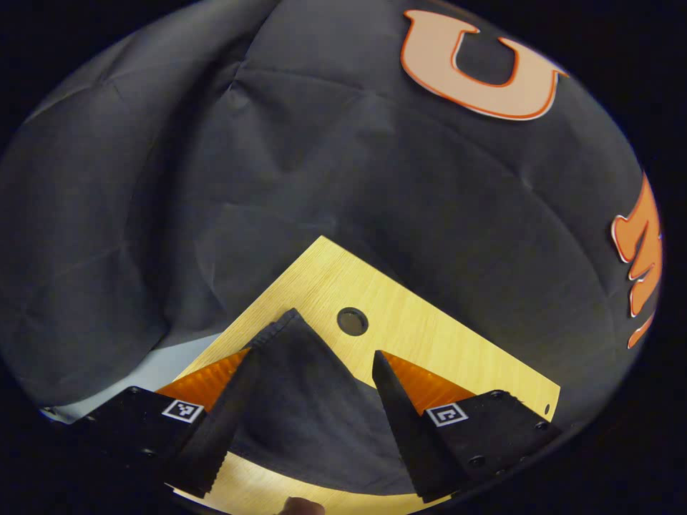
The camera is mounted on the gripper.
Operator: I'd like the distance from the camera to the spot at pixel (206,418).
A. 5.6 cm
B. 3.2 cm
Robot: A.
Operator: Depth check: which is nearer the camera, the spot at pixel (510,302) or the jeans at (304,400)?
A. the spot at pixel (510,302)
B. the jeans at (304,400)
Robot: B.
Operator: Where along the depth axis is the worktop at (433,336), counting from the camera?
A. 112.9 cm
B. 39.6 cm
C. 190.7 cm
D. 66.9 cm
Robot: B.
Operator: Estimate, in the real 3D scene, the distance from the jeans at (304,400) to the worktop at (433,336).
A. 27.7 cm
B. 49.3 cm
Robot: A.
